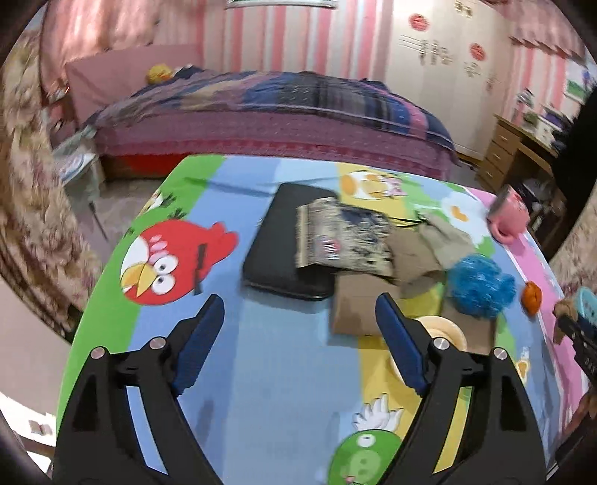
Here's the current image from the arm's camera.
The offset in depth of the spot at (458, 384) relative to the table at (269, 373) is -9.7 centimeters.
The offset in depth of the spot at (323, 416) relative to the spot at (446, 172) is -78.3 centimeters.
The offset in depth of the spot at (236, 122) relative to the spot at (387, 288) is 73.3 centimeters.
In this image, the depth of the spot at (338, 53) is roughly 203.5 centimeters.
